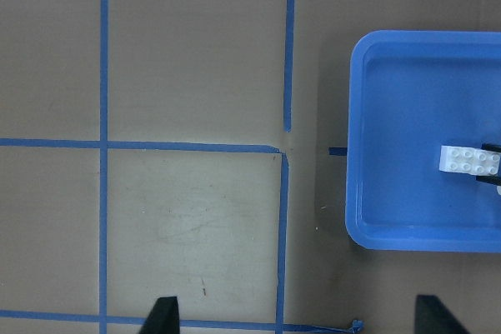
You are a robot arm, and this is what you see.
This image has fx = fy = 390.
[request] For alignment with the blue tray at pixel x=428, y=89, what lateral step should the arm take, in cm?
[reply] Right 18.8 centimeters.
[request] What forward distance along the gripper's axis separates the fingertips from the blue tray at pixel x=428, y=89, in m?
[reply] 0.348 meters.
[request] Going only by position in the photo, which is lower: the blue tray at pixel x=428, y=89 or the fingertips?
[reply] The fingertips.
